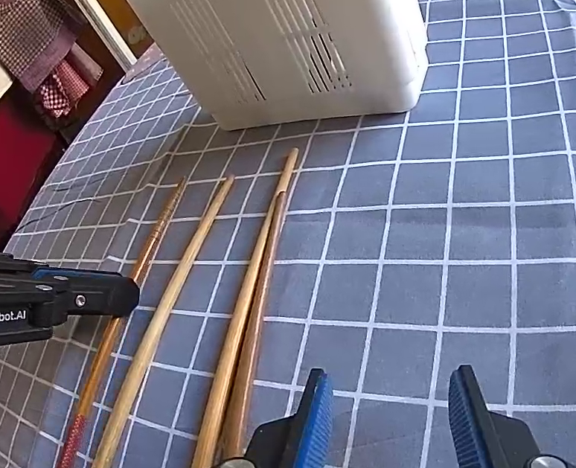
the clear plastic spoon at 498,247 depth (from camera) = Not in this picture
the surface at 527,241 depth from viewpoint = 15.5cm
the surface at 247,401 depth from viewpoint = 16.7cm
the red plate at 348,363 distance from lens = Not visible
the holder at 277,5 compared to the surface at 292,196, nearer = The holder at 277,5
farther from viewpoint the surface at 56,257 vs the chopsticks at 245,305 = The surface at 56,257
